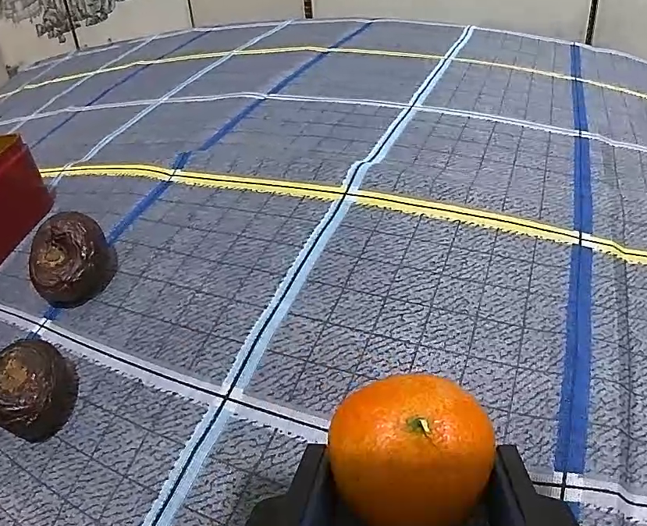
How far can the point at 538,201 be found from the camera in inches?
7.87

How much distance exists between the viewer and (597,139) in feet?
0.797

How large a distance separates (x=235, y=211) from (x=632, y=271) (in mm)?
174

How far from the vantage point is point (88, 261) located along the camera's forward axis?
0.186 meters

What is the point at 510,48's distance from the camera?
37.8 centimetres

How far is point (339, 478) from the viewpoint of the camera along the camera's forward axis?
3.93 inches

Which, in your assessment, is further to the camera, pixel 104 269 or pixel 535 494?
pixel 104 269

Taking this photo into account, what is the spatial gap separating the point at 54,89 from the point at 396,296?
0.554 m

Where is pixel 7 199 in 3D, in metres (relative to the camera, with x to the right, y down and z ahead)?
(-0.182, -0.043, 0.230)

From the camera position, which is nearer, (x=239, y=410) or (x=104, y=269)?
(x=239, y=410)

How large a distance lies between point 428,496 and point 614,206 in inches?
6.78

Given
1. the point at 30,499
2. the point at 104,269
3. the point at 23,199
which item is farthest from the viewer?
the point at 23,199

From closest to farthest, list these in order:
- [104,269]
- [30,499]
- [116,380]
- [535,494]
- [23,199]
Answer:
[535,494]
[30,499]
[116,380]
[104,269]
[23,199]

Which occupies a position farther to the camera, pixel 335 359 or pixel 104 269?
pixel 104 269

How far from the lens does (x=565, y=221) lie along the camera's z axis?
0.618 ft

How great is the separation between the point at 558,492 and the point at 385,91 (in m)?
0.271

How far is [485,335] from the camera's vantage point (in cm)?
14.9

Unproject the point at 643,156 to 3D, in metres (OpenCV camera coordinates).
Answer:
(0.179, -0.069, 0.228)

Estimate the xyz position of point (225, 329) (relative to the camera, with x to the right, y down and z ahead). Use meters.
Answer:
(-0.035, 0.023, 0.167)

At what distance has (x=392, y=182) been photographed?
8.75 inches

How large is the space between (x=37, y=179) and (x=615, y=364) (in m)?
0.306

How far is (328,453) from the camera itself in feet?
0.347

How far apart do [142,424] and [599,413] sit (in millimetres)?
144
